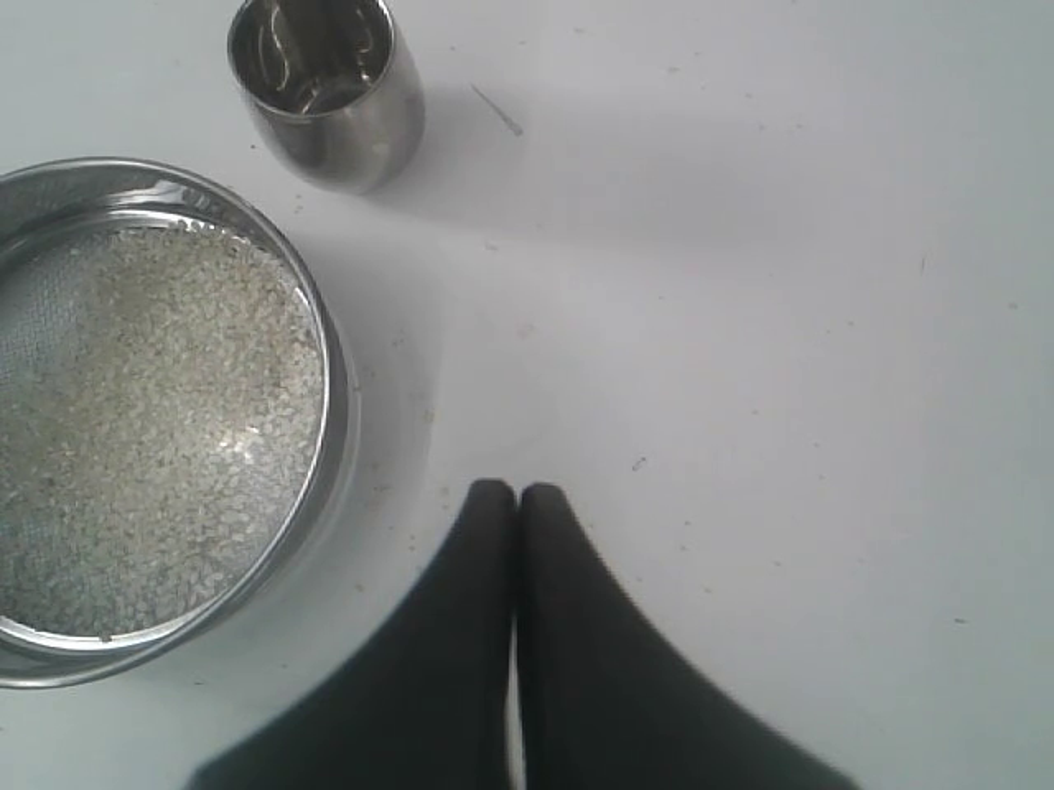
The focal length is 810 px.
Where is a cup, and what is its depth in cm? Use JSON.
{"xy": [328, 86], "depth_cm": 40.9}
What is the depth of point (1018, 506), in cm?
35.7
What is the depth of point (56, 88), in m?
0.447
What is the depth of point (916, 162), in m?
0.408
